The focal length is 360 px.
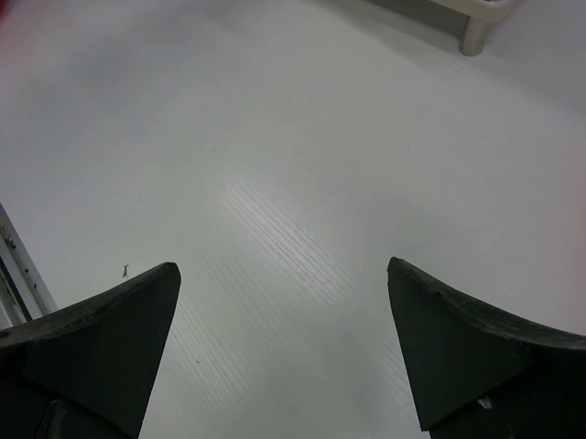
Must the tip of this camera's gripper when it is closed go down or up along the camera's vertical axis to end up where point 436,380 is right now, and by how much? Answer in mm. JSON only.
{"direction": "down", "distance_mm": 24}

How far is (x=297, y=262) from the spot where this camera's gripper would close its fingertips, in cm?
17.0

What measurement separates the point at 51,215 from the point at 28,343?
14.85 inches

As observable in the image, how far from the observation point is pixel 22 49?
0.499 metres

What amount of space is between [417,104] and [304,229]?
0.172 m

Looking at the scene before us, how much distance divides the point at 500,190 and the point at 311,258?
0.575ft

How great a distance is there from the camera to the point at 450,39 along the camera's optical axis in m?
0.387

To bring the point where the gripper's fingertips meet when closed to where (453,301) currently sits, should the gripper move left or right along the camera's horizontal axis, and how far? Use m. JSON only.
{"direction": "right", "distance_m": 0.048}

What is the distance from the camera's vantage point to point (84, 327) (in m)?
0.083

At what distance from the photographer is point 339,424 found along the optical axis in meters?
0.265

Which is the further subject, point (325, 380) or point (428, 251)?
point (428, 251)

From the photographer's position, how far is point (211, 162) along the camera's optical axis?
37.4 cm

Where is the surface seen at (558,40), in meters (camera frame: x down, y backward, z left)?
(-0.185, -0.364, -0.268)

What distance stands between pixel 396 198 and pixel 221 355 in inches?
8.03

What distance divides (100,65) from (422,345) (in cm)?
51.6

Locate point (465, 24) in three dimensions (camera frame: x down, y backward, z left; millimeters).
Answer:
(-196, -354, -169)

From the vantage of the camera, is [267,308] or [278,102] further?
[278,102]

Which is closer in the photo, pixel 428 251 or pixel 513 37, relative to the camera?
pixel 428 251

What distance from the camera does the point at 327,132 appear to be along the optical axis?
1.200ft

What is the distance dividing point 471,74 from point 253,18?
10.56 inches

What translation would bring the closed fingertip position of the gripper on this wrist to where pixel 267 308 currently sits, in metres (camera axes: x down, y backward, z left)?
(0.054, -0.157, 0.018)

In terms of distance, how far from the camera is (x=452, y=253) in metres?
0.300

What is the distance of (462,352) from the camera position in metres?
0.082

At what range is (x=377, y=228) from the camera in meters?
0.318

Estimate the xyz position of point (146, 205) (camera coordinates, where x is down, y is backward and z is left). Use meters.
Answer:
(-0.017, -0.366, 0.150)

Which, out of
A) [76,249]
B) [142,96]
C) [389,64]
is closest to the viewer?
[76,249]

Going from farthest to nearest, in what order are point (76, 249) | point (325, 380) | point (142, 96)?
point (142, 96) > point (76, 249) > point (325, 380)
